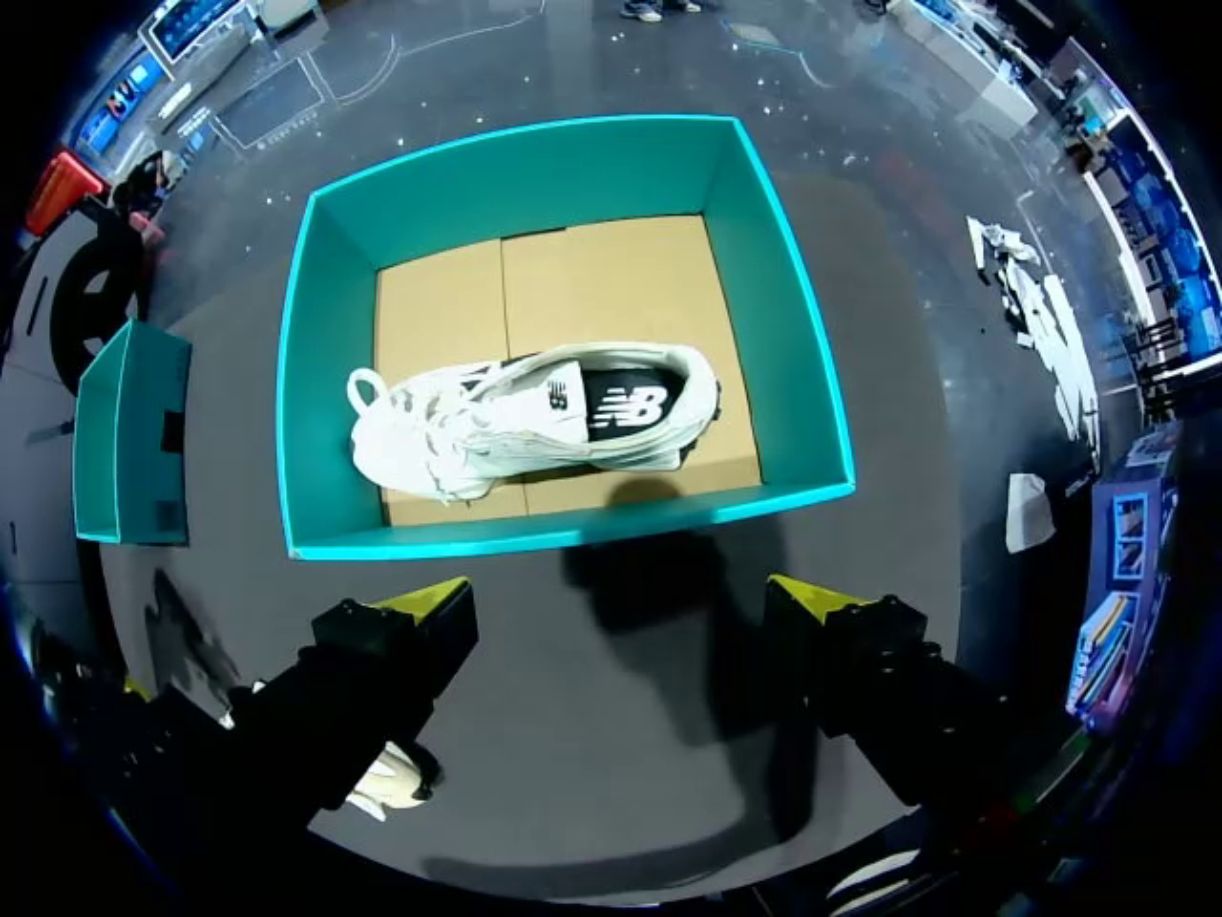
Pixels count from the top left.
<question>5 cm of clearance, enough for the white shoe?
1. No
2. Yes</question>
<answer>1</answer>
